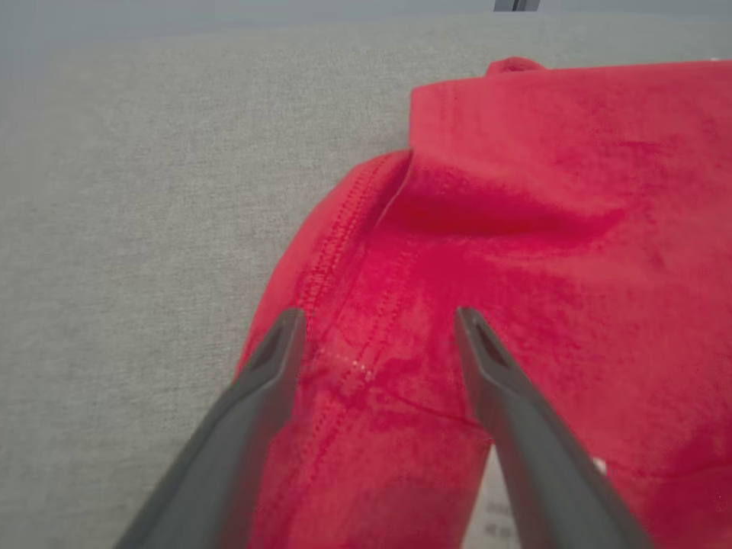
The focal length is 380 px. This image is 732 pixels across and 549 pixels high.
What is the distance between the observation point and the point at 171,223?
5.95 inches

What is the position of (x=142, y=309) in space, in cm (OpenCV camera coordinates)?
(-7.6, 1.2, 13.2)

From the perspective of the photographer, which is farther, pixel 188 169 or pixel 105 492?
pixel 188 169

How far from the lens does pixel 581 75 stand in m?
0.13

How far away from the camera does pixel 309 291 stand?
0.367 feet

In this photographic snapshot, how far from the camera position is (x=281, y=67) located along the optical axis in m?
0.22

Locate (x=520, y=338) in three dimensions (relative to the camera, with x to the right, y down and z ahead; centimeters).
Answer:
(4.5, 1.9, 10.8)

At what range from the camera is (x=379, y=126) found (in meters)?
0.18

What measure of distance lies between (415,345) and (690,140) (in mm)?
119

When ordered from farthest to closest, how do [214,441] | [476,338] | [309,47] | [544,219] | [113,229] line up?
[309,47] → [113,229] → [544,219] → [476,338] → [214,441]

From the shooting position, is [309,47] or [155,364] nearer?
[155,364]

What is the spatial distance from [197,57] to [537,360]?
25.4cm

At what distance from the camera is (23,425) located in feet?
0.38

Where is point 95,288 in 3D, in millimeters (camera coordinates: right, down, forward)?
(-96, 5, 137)

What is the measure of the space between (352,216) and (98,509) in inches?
4.21

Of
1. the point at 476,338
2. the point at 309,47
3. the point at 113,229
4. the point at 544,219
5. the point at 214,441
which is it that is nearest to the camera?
the point at 214,441

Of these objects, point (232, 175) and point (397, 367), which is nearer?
point (397, 367)

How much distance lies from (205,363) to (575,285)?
116 millimetres

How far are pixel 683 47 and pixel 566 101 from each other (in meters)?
0.19

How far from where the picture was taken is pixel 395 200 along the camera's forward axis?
122 millimetres

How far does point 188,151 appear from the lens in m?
0.18

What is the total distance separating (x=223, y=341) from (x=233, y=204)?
0.06 meters

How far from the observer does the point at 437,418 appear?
103 millimetres
